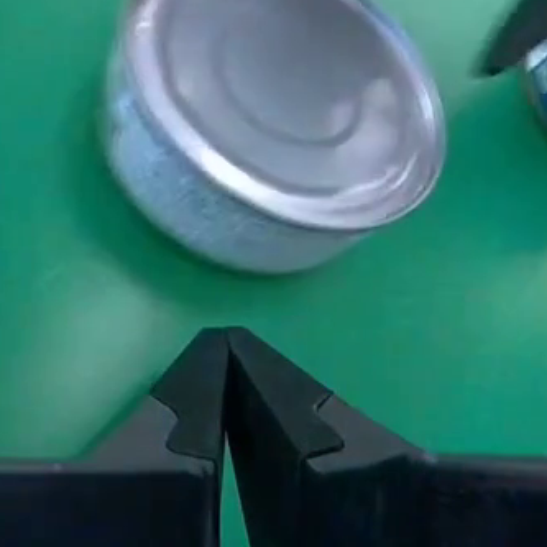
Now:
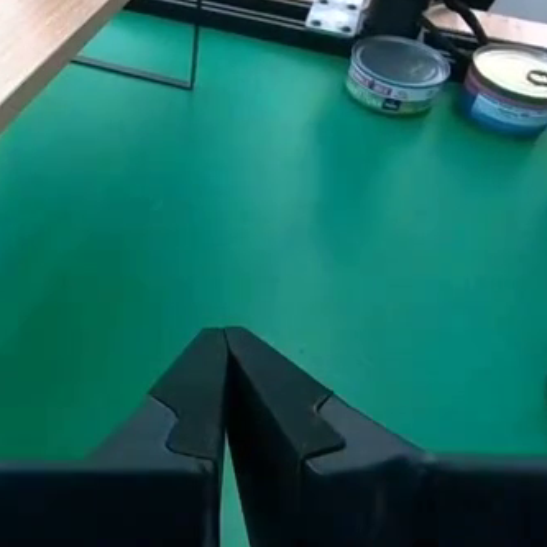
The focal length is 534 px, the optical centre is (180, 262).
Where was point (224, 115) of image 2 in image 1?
out of view
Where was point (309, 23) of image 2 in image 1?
out of view
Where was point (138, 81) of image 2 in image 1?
out of view
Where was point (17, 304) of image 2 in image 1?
out of view
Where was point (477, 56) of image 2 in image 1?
out of view
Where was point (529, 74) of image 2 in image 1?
out of view
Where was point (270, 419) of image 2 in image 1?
on the gripper
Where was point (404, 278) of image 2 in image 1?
out of view
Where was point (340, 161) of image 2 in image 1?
out of view
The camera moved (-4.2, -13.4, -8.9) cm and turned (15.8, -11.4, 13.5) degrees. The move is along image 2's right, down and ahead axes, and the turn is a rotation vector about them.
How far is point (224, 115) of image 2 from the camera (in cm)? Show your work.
Same point in image 1: out of view, so can't triangulate
Depth by eye ≈ 46.7 cm
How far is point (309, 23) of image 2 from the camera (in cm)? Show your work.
Same point in image 1: out of view, so can't triangulate
Depth by eye ≈ 54.6 cm
